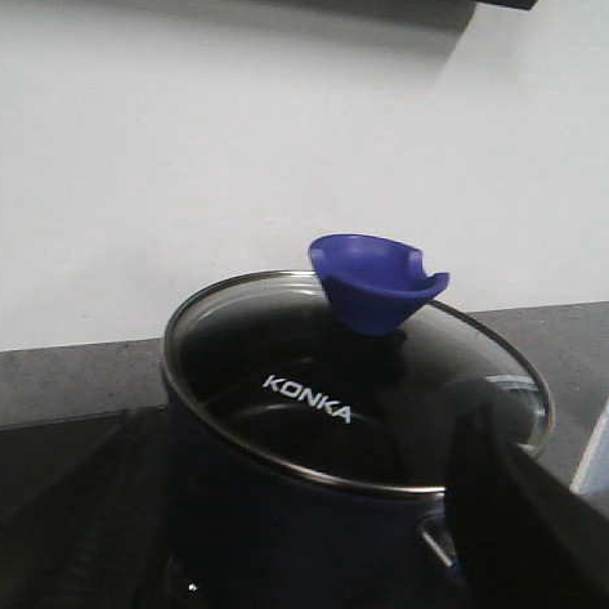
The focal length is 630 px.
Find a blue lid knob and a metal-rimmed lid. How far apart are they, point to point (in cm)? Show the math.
Blue lid knob: at (365, 294), depth ≈ 24.1 cm
Metal-rimmed lid: at (350, 410), depth ≈ 23.3 cm
Offset in the image plane ≈ 4.3 cm
Depth offset = 24.1 - 23.3 = 0.8 cm
Total distance = √(offset in the image plane² + depth offset²) = √(4.3² + 0.8²) = 4.4 cm
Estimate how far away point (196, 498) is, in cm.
24.7
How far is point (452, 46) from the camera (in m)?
0.53
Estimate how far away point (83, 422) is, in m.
0.43
